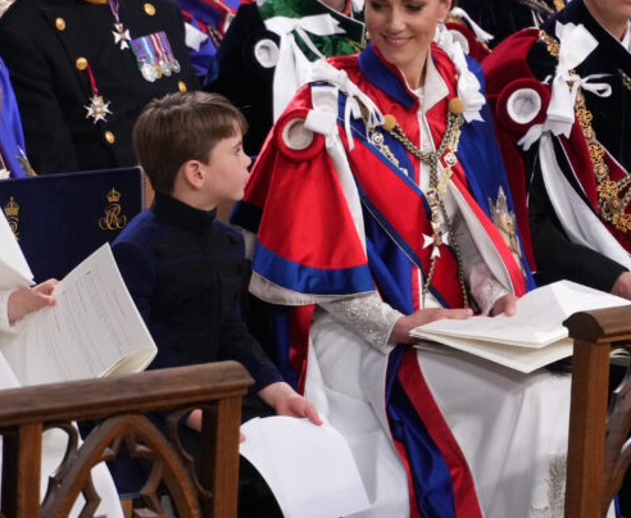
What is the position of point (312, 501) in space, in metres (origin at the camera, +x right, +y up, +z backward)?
(-0.01, -0.56, -8.04)

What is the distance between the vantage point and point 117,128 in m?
10.2

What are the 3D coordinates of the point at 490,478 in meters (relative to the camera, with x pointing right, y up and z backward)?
(0.44, -0.55, -8.69)

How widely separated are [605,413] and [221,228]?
1.38m

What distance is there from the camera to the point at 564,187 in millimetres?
10160

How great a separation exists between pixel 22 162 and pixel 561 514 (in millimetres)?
1977

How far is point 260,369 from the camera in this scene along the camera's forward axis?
28.4 ft

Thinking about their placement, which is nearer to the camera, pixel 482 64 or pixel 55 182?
pixel 55 182

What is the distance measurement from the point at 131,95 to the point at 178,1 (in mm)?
1510

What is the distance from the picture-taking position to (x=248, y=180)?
30.6 ft

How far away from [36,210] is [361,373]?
3.11ft

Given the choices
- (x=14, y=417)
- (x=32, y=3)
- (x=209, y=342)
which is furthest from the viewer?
(x=32, y=3)

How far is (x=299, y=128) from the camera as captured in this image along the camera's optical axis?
9106 millimetres

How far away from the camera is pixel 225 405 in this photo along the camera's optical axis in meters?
6.85

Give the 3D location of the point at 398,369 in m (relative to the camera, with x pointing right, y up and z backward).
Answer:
(0.21, -0.29, -8.97)

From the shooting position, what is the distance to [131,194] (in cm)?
919

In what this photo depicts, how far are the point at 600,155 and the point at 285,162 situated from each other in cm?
138

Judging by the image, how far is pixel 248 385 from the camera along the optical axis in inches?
271

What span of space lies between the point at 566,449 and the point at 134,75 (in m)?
2.34

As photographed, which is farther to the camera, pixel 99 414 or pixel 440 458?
pixel 440 458

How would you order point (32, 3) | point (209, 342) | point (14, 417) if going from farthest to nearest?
point (32, 3) > point (209, 342) > point (14, 417)

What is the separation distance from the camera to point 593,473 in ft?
24.9
